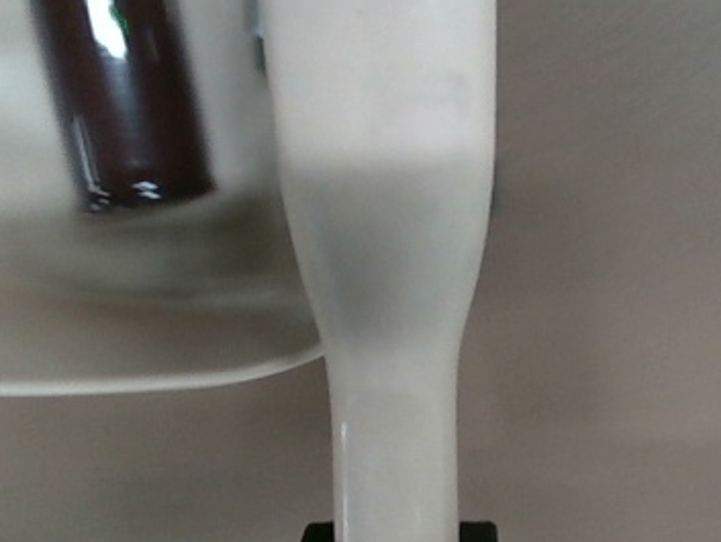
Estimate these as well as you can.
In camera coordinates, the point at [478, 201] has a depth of 0.15 m.
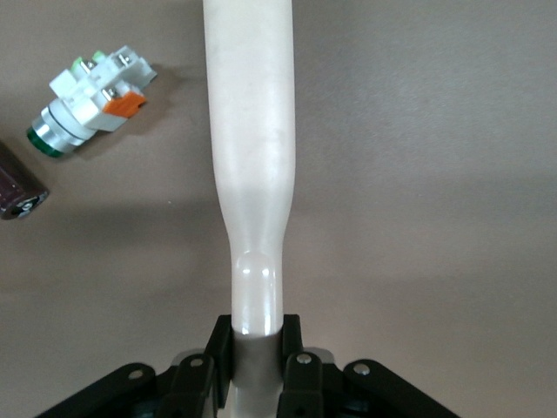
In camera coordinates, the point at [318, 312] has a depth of 0.23 m.
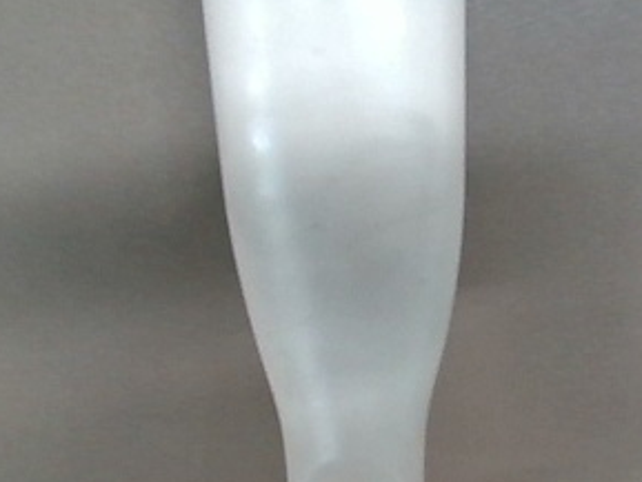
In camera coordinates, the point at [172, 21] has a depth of 0.17 m.
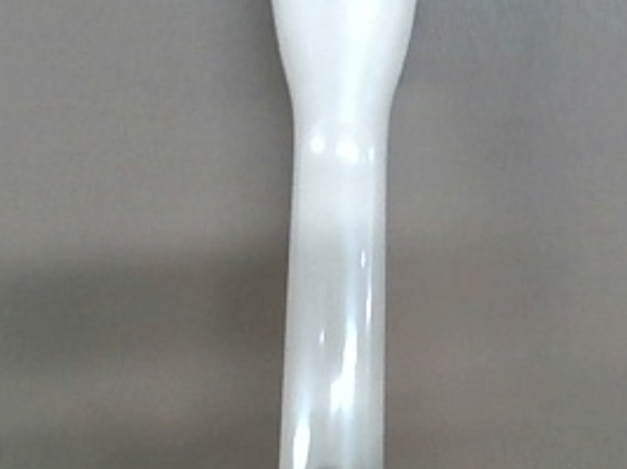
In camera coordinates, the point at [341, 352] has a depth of 0.23 m.
